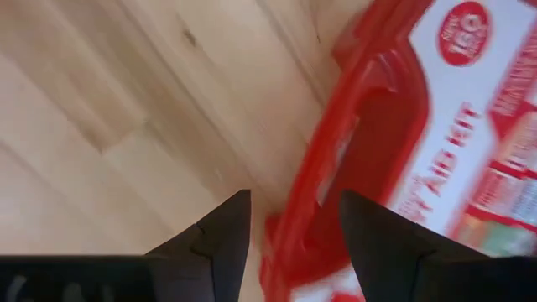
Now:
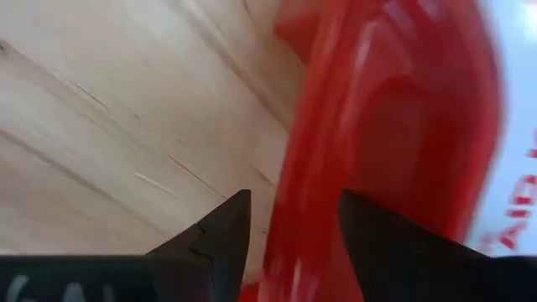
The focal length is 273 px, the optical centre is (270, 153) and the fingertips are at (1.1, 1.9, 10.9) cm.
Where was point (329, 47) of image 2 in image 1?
[351, 69]
